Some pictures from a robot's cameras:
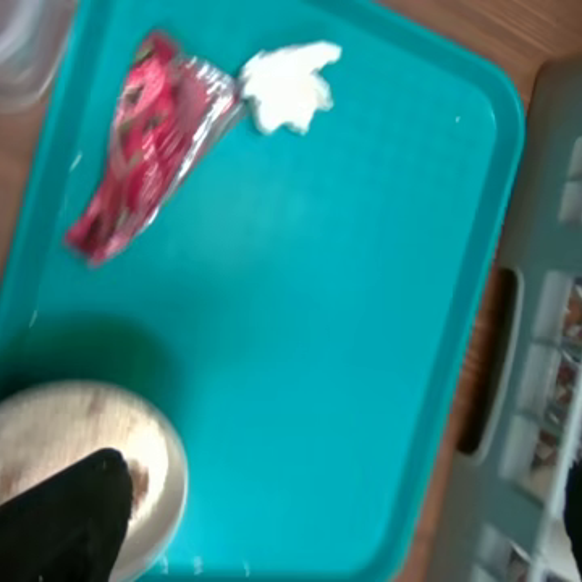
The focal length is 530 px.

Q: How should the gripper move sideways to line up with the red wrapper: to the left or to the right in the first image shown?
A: left
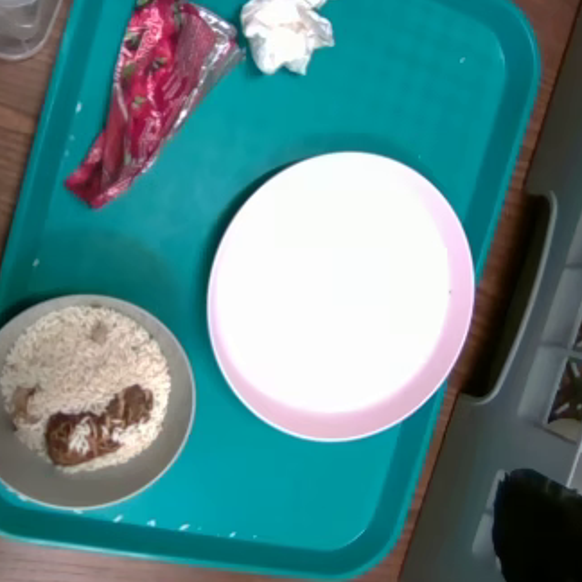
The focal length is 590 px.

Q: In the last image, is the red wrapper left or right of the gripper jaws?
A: left
